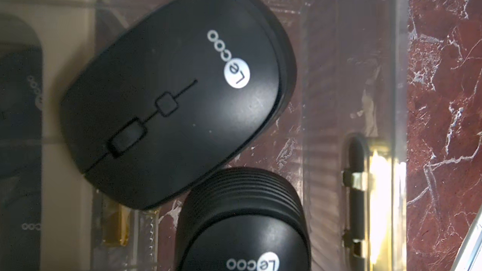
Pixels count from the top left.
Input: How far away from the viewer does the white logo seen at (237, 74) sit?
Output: 9 cm
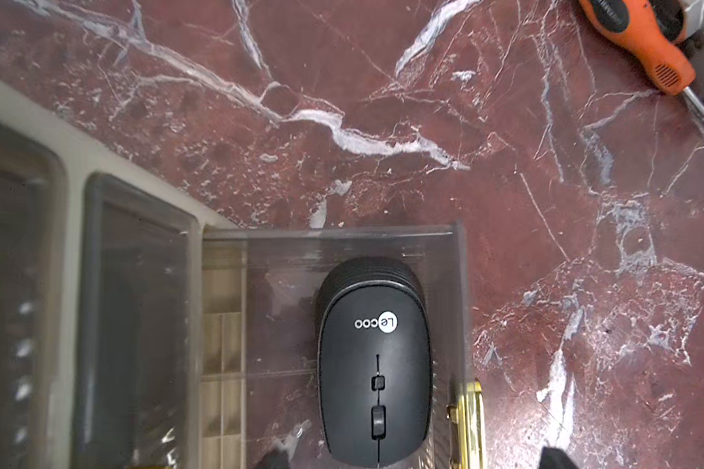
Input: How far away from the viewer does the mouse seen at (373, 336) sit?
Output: 21 cm
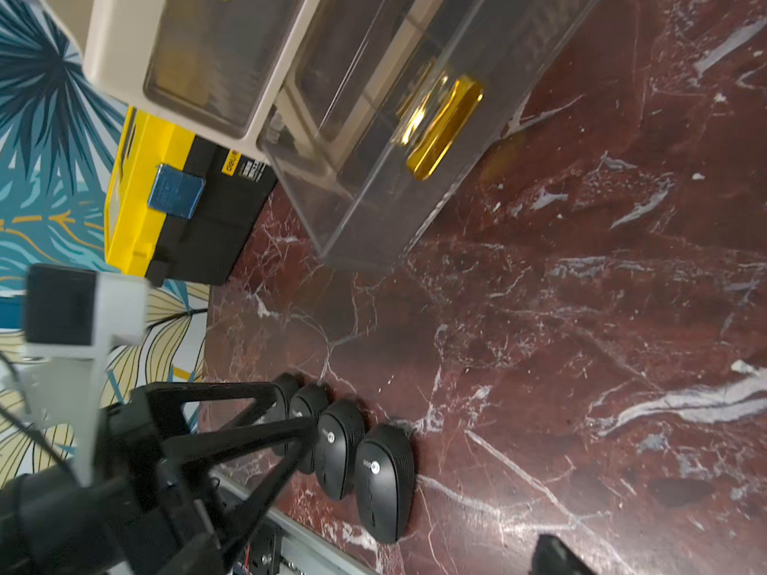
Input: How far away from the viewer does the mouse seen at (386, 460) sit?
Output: 33 cm
